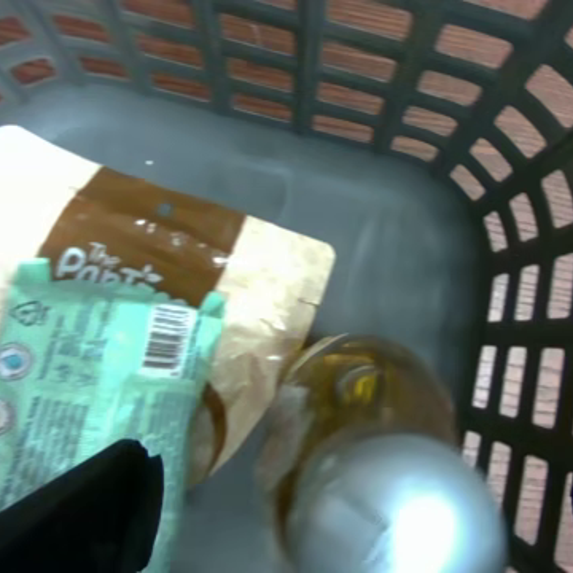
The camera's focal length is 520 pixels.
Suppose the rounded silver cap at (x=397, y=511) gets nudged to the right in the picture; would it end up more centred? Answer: no
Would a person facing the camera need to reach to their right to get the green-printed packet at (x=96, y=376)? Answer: yes
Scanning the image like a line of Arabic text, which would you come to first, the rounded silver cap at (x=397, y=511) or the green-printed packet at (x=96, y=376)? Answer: the rounded silver cap
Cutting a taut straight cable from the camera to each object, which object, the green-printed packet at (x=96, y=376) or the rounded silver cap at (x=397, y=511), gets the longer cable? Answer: the green-printed packet
